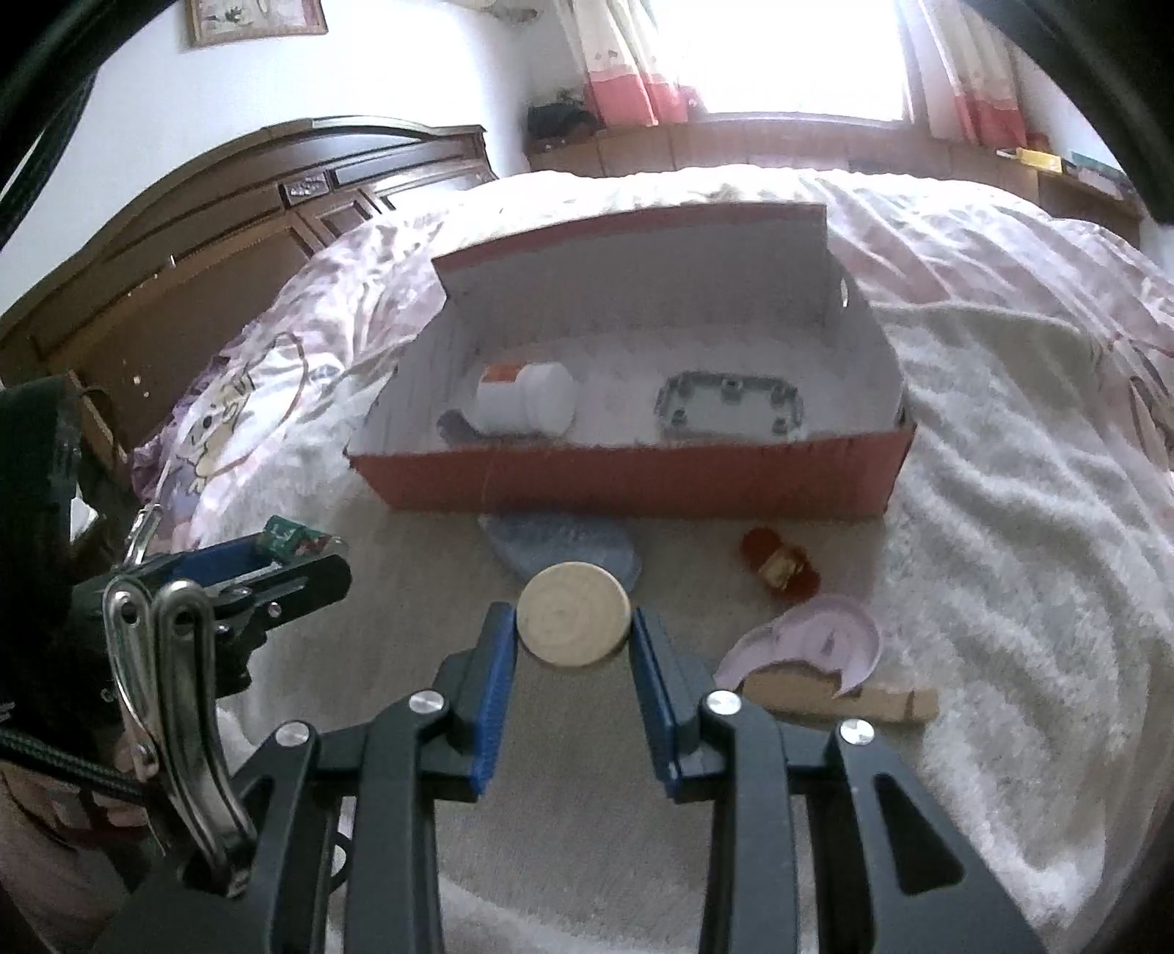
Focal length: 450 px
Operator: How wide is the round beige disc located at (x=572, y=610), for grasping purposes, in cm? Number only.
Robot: 3
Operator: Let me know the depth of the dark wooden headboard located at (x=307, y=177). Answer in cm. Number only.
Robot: 88
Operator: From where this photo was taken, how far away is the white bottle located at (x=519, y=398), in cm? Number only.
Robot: 23
